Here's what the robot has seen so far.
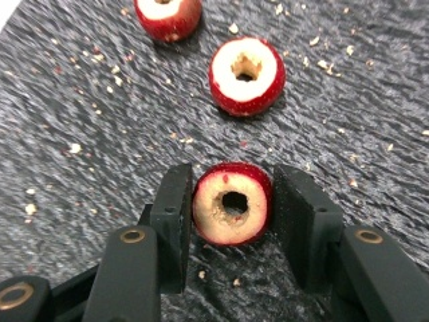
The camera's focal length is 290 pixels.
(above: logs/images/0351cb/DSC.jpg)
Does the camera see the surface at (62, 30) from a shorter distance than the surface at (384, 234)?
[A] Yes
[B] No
B
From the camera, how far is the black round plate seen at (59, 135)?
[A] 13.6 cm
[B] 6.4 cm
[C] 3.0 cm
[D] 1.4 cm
A
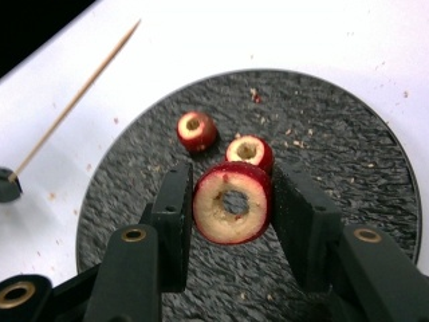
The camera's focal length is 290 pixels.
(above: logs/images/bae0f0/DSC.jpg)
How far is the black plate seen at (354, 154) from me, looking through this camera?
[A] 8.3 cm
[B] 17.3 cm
B
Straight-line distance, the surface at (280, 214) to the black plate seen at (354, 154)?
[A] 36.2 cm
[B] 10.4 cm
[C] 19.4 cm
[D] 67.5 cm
B
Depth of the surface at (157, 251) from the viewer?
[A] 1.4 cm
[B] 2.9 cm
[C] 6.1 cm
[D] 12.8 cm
C
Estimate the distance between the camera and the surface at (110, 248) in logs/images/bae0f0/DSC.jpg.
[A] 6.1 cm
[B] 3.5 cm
A
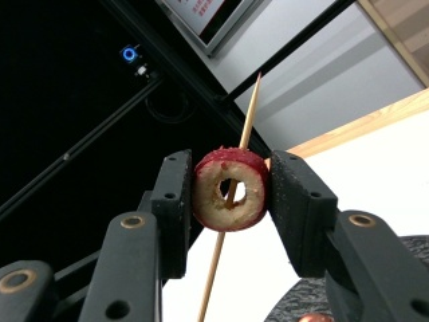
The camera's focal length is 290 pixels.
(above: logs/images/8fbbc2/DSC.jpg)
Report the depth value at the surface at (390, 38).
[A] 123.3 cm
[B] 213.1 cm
A
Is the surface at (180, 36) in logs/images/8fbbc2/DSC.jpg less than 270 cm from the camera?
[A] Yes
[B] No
A
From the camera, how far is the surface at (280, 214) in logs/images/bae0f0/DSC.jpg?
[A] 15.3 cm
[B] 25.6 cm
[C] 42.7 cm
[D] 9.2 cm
D
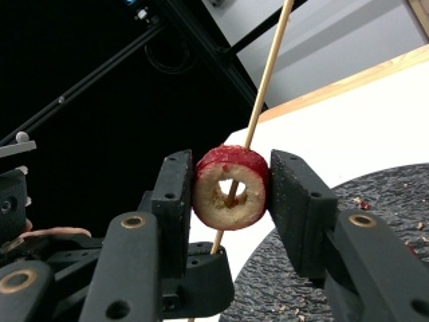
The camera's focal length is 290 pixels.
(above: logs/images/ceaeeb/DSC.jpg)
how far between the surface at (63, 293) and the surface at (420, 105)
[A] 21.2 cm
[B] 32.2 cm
B
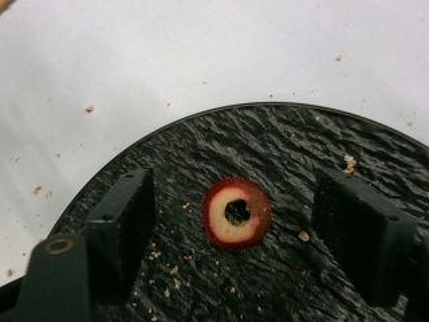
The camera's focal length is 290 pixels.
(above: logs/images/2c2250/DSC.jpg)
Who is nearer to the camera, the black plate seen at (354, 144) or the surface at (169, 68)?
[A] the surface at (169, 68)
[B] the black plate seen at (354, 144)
B
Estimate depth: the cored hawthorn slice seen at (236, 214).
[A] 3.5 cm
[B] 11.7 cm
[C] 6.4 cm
B
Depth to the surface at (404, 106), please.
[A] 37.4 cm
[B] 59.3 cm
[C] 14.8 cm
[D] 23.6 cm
C
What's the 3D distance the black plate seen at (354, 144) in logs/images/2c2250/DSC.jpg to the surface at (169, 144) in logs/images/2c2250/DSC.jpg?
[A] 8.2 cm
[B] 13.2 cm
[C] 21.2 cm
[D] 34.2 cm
A
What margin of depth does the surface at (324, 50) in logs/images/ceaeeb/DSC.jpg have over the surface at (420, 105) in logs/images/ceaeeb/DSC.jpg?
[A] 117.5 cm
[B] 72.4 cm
A
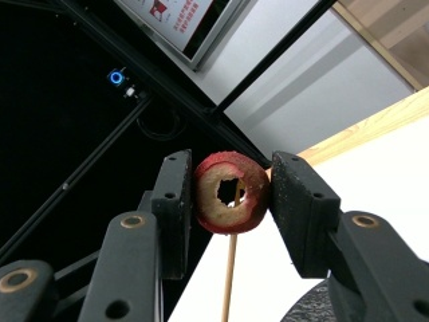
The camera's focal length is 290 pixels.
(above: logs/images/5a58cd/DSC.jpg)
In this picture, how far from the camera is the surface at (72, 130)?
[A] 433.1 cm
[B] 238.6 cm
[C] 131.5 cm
C
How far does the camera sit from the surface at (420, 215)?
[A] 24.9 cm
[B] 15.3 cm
A
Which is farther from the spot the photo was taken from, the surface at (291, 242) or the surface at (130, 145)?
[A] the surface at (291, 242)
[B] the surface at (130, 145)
B
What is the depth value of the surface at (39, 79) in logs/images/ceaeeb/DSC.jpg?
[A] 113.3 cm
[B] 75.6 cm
A
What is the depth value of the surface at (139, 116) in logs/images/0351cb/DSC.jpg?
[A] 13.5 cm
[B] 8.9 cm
A
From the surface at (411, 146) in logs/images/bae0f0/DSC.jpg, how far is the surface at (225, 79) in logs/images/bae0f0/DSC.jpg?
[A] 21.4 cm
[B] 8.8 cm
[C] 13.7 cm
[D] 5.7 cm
C
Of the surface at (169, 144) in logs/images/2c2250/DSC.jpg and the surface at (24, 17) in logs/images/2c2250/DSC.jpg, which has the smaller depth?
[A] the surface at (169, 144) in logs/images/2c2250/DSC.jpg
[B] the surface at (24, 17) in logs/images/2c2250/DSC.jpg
A
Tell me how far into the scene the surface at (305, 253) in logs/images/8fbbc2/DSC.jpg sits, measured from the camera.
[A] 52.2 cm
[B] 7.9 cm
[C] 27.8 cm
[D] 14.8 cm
B
